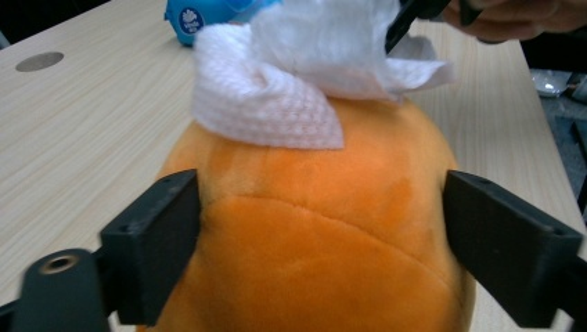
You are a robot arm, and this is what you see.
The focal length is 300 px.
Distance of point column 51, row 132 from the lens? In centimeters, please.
Roughly 25.2 cm.
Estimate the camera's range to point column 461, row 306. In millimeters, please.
Roughly 76 mm.
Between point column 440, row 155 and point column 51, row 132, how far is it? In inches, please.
Roughly 11.7 in.
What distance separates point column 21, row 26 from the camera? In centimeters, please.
Roughly 150.3 cm.
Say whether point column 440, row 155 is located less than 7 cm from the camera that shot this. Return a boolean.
False
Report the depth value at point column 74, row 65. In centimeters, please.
Roughly 33.8 cm.
